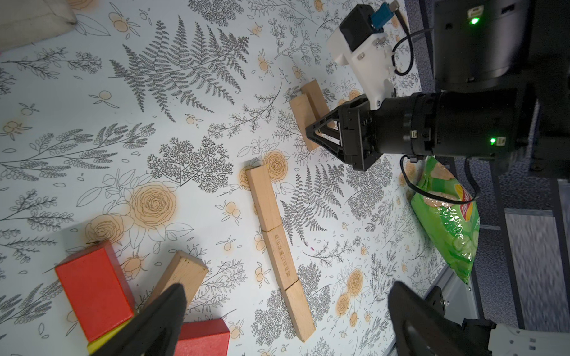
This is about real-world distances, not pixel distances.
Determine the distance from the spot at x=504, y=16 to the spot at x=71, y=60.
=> 0.318 meters
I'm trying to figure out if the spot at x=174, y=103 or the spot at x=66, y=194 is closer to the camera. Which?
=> the spot at x=66, y=194
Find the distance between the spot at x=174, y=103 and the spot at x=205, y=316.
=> 0.218 meters
